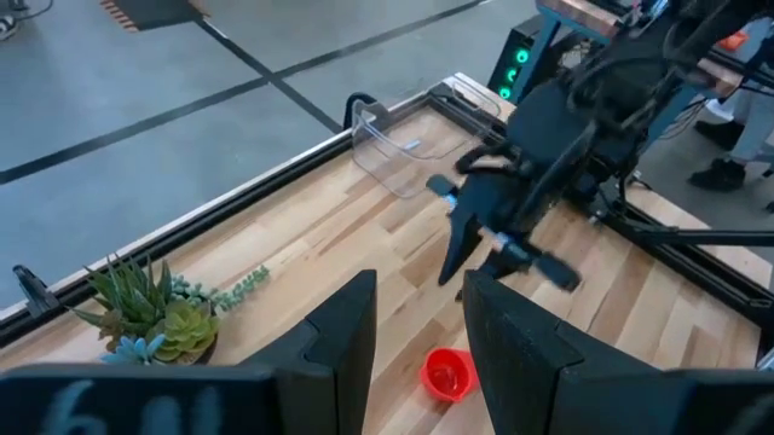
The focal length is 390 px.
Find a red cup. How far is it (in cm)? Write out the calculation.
Position in the image: (448, 373)
Edge pixels: (449, 348), (449, 400)
Size in pixels = 400 - 348 = 52 px
Physical size ~ 6.0 cm
Depth = focal length * physical size / size in pixels = 390 * 6.0 / 52 = 45.0 cm
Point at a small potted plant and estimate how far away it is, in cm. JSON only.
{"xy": [162, 313], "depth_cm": 40.5}
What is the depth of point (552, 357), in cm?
6.2
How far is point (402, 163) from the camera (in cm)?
70.8
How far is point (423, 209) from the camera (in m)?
0.673
